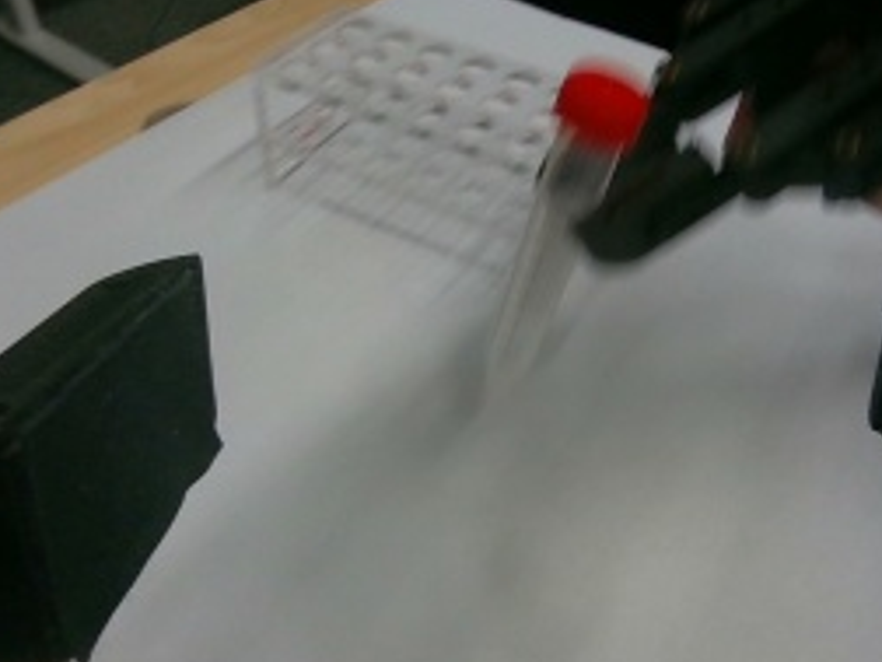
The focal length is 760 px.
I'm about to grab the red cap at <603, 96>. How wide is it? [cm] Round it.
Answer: 2 centimeters.
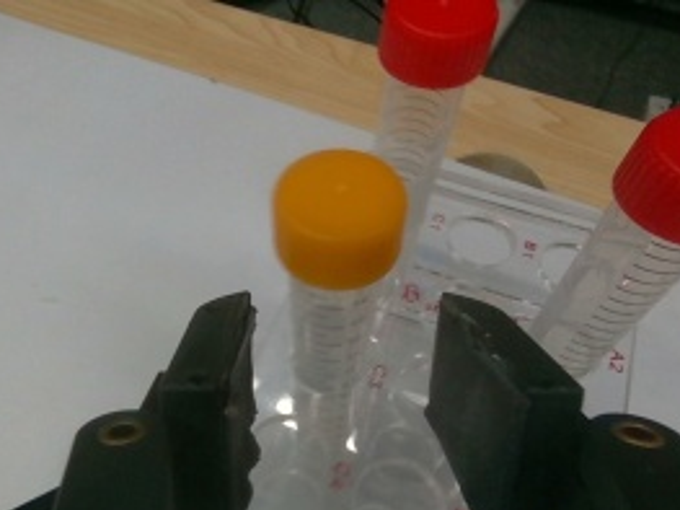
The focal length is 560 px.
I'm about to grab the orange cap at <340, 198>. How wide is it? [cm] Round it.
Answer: 2 centimeters.
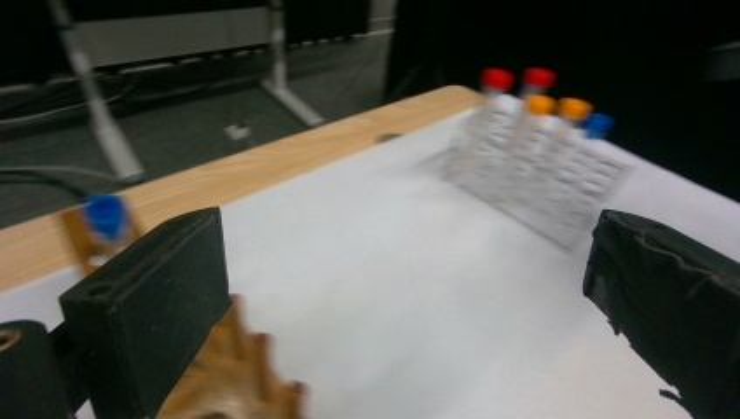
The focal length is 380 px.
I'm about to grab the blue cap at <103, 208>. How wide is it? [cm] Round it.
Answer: 2 centimeters.
